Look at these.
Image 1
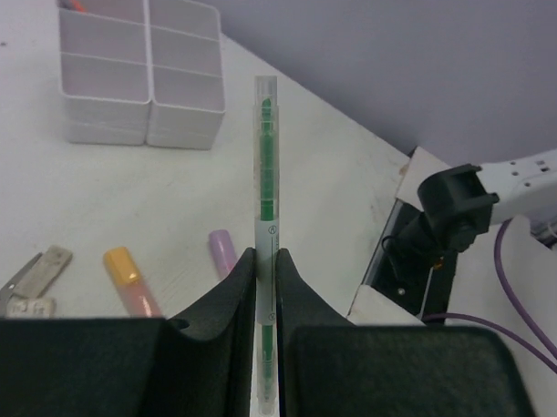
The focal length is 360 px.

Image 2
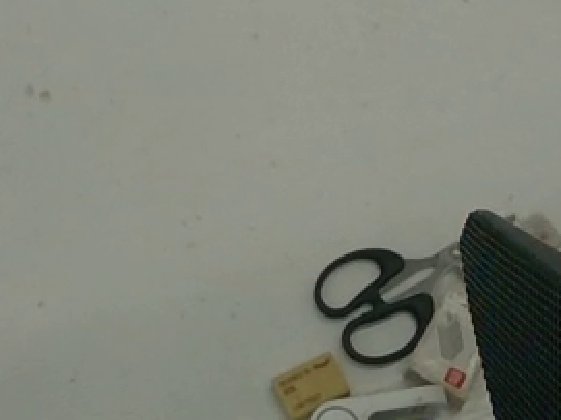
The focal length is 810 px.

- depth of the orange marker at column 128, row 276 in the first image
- approximately 34.3 cm
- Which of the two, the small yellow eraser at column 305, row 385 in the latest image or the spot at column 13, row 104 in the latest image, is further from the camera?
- the spot at column 13, row 104 in the latest image
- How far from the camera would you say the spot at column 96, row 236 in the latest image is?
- approximately 44.2 cm
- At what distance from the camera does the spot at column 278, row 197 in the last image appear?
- approximately 44.7 cm
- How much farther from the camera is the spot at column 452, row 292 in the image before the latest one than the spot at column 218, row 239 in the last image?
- 6.6 cm
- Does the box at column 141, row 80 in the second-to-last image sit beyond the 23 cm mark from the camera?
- yes
